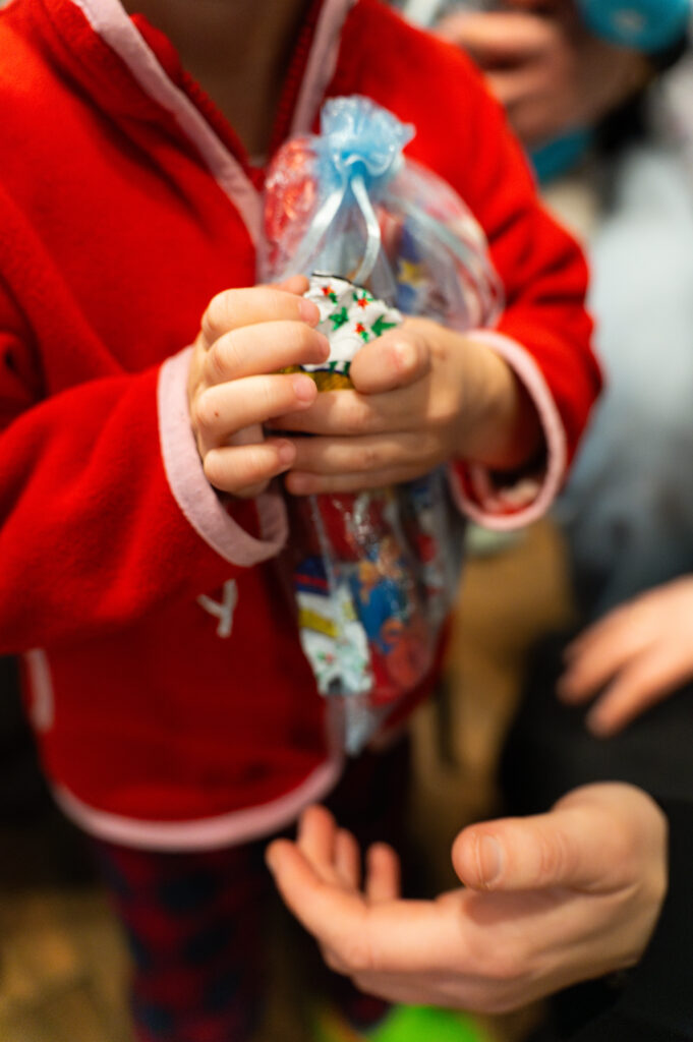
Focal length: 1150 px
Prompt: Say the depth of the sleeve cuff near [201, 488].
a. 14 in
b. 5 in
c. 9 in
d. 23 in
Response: a

